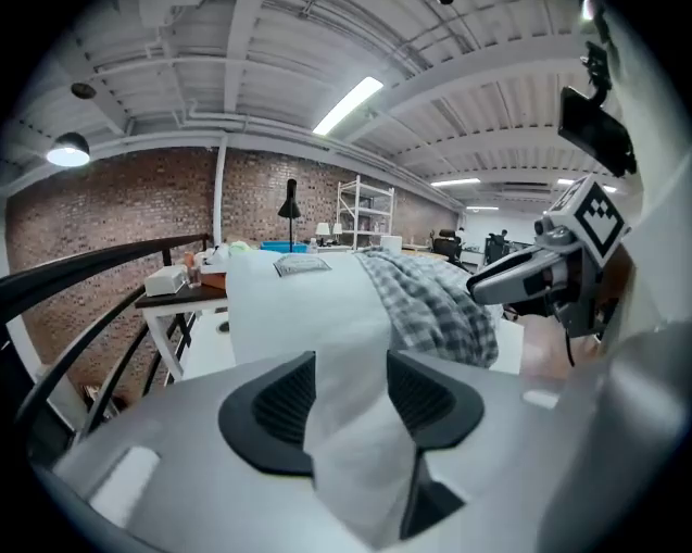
estimated depth of point 476,259 - 4.61 meters
camera range to point 241,142 - 1.91 meters
point 263,239 z-depth - 2.56 meters
point 420,236 z distance from camera - 4.78 meters
shallower of point 304,187 and point 498,278 - Point 498,278
dist point 304,187 to point 482,211 - 5.55 meters
distance from camera to point 482,211 - 4.27 meters
